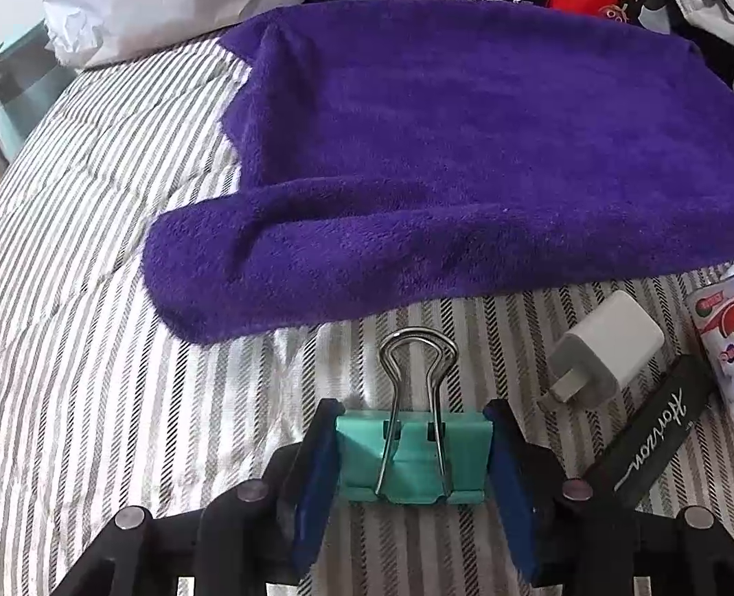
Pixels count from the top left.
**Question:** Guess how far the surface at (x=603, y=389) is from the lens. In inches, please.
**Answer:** It's 4.4 inches away.

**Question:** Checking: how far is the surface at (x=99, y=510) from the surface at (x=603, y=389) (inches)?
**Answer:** I'd say 6.8 inches.

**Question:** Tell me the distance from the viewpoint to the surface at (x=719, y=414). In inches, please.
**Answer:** Maybe 4.7 inches.

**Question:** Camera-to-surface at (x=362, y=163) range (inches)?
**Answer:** It's roughly 7.1 inches from the lens.

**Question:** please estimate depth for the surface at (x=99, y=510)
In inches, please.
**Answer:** 4.4 inches or so.

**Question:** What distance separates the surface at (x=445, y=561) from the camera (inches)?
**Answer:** It's roughly 4.1 inches from the lens.

